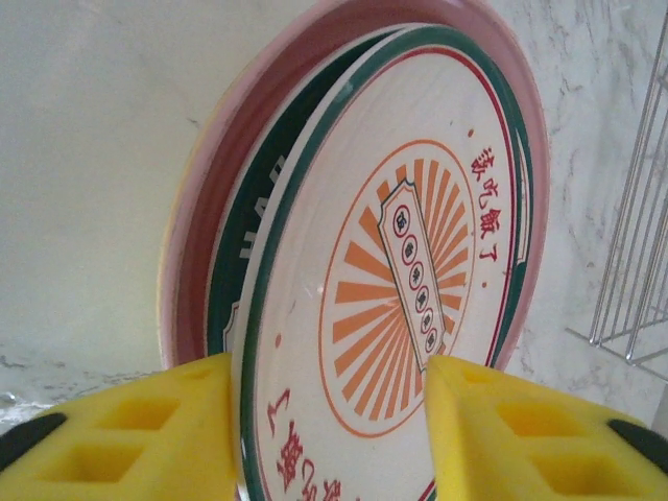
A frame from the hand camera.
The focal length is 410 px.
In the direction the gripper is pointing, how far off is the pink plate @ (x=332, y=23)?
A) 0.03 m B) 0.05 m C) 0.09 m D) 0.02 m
B)
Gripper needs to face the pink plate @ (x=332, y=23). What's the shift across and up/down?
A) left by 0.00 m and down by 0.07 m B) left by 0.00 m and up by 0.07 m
B)
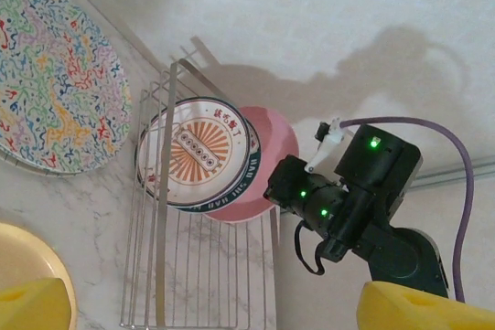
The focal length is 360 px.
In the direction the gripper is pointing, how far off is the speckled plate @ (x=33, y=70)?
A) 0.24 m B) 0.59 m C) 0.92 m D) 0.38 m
D)
